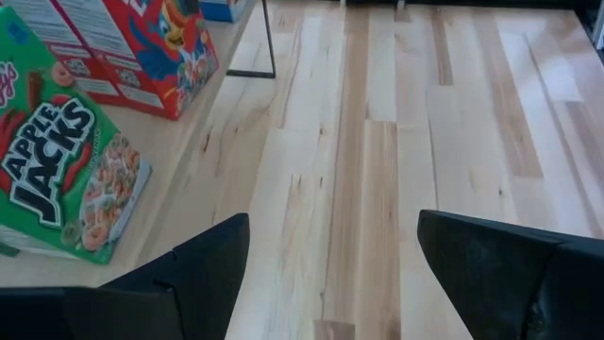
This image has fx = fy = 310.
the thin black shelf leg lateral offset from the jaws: left 0.103 metres
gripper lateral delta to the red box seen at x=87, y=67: left 0.165 metres
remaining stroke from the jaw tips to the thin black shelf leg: 0.422 metres
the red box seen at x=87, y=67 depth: 0.215 metres
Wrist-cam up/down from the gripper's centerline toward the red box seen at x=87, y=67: up
